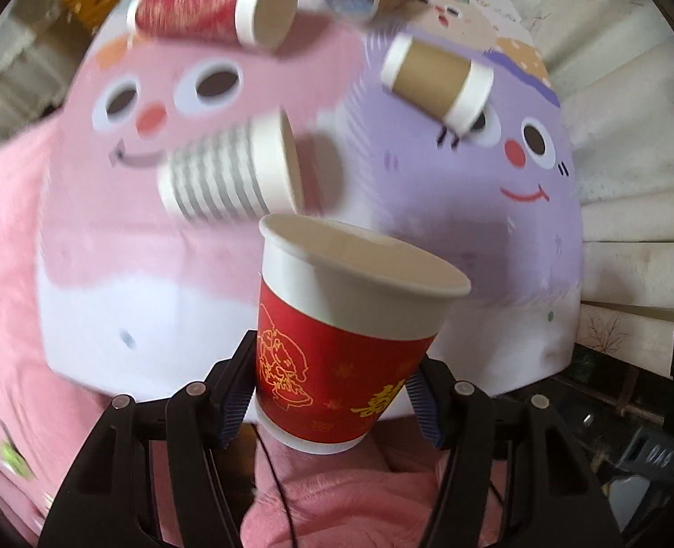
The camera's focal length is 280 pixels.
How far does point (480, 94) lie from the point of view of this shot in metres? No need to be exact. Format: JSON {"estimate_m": 0.17}
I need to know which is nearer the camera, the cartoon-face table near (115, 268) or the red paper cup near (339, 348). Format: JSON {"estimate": "red paper cup"}
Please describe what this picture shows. A black gripper holds a red and white paper cup above a table decorated with pink and purple cartoon faces, on which several other paper cups lie.
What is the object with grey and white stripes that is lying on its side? A paper cup.
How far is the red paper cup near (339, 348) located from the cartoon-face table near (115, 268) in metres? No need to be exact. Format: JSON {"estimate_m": 0.24}
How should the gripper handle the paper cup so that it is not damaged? Hold it by its sides with light, even pressure, as a paper cup can be crushed easily.
